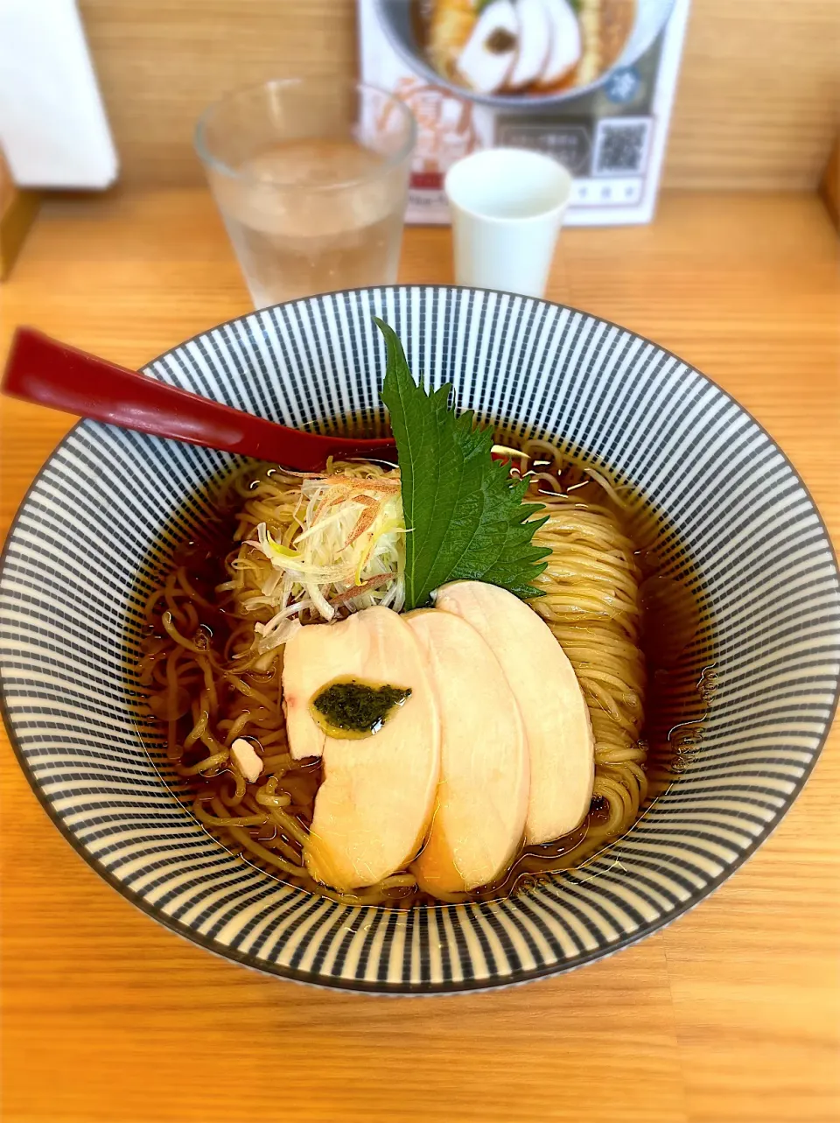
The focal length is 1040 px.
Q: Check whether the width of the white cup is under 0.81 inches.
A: no
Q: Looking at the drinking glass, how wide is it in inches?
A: 2.9
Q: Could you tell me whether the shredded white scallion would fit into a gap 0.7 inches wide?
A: no
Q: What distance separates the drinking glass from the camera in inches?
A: 14.5
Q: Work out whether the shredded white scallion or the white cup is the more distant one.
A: white cup
